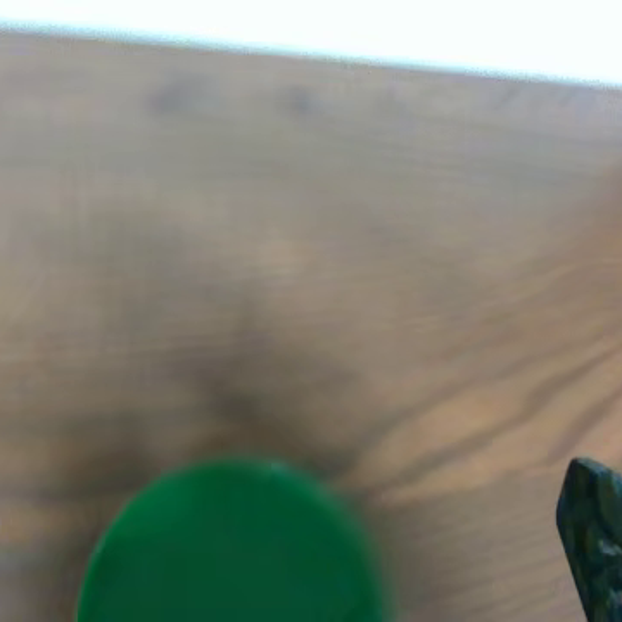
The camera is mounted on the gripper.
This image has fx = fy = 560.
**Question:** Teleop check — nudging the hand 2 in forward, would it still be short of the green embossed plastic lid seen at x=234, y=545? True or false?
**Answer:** false

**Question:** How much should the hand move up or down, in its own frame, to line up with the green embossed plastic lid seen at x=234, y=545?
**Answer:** down by 1.0 in

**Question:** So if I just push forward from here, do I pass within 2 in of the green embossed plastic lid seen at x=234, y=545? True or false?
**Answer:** true

